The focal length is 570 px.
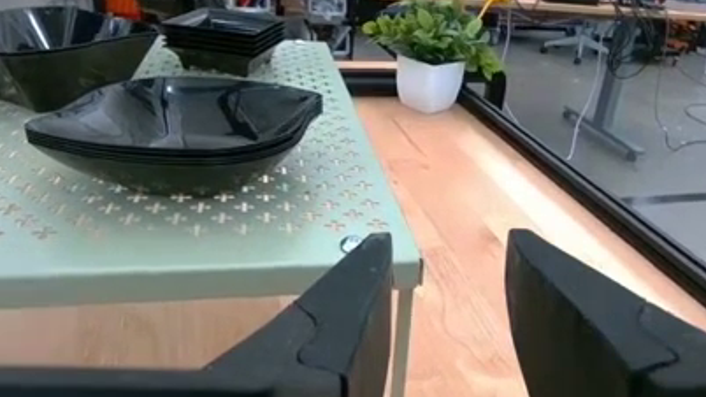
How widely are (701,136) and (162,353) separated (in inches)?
146.14

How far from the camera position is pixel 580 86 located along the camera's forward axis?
3907mm

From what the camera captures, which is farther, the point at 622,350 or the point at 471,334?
the point at 471,334

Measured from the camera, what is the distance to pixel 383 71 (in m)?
0.815

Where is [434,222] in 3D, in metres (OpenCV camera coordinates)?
(0.073, 0.020, 0.502)

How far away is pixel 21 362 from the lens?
0.328 meters

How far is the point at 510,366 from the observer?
346mm

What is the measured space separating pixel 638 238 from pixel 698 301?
7.9 cm

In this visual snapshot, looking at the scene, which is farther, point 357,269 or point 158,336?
point 158,336

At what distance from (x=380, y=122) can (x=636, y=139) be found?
9.567 ft

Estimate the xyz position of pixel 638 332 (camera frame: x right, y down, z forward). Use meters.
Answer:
(0.033, 0.016, 0.065)

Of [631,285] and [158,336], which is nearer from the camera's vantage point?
[158,336]

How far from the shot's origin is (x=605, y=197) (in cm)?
52.7

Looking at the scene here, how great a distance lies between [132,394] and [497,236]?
0.471 metres

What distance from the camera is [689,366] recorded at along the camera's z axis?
58mm

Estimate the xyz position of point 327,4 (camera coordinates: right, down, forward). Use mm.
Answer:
(-104, -807, 2314)

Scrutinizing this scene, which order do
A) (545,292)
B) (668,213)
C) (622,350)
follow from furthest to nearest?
(668,213), (545,292), (622,350)

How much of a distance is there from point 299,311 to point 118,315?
333 millimetres

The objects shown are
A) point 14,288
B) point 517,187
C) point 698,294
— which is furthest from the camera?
point 517,187

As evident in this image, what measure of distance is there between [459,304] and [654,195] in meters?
2.508

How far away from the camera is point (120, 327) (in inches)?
14.17

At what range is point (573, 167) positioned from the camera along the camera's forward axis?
0.589 meters

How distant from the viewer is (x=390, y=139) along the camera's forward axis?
0.671 m
